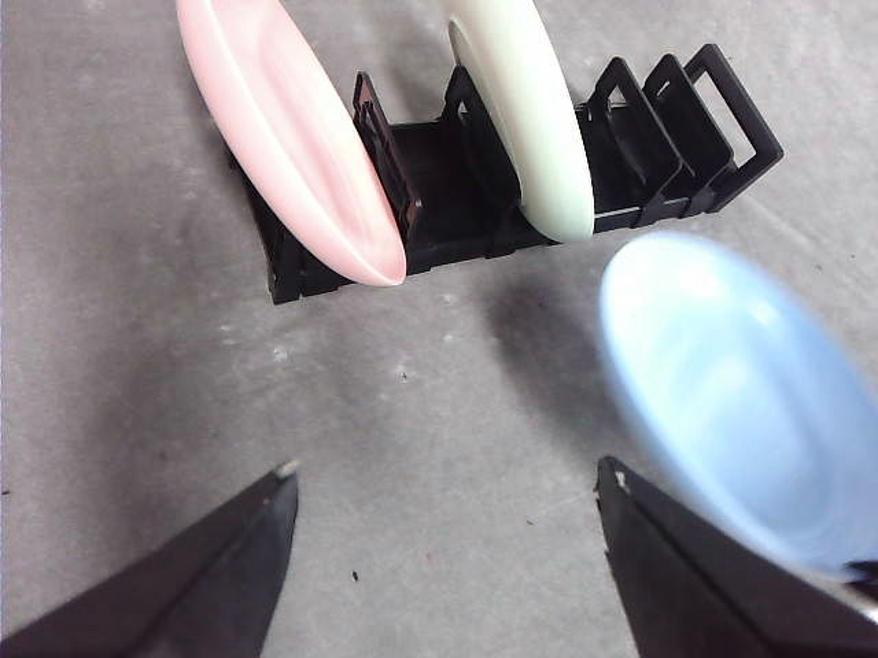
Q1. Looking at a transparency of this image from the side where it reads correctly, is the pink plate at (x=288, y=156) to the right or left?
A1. Left

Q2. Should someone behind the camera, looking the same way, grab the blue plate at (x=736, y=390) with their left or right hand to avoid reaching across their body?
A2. Right

